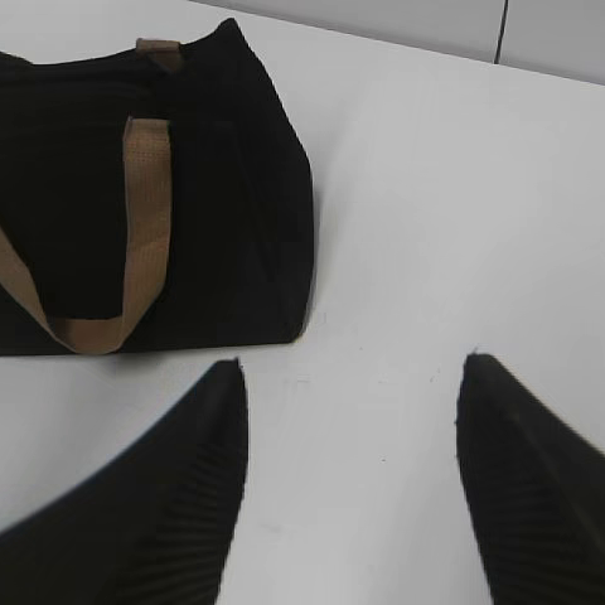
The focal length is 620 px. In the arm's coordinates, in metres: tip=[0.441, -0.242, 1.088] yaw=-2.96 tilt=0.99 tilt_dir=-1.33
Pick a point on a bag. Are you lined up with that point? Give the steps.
Bag: pixel (131, 189)
Going straight down, the gripper lands at: (387, 587)
Offset right in the picture: about -0.137 m
Offset up in the picture: about 0.193 m
Picture right, in the arm's axes = (cos(yaw), sin(yaw)) = (cos(-2.96), sin(-2.96)) = (-0.984, -0.181)
Picture up, in the arm's axes = (-sin(yaw), cos(yaw)) = (0.181, -0.984)
Move = offset right * picture right + offset up * picture up = -0.137 * (-0.984, -0.181) + 0.193 * (0.181, -0.984) = (0.170, -0.165) m
New position = tip + move = (0.441, -0.242) + (0.170, -0.165) = (0.611, -0.407) m
Distance to move = sqrt(0.170^2 + (-0.165)^2) = 0.237 m
Lined up (within 0.02 m)? 0.237 >= 0.02, so no
